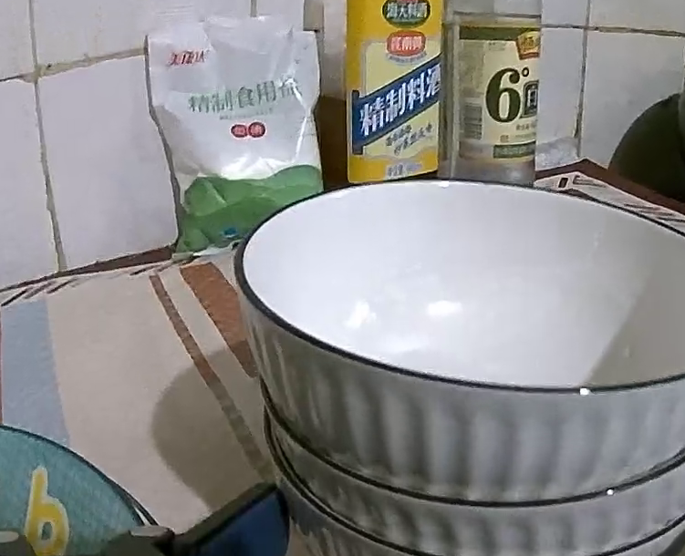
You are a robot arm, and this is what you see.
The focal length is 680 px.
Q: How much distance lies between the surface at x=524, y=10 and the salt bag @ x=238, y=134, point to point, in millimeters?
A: 220 mm
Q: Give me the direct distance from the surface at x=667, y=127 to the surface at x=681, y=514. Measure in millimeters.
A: 569 mm
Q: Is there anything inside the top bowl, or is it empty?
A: The top bowl is empty.
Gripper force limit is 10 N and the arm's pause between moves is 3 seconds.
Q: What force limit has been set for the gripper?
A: The gripper force limit is set to 10 N.
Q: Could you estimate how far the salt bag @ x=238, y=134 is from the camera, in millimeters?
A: 431 mm
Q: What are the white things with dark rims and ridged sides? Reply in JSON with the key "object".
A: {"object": "bowls"}
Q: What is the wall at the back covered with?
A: The wall is covered with white tiles.
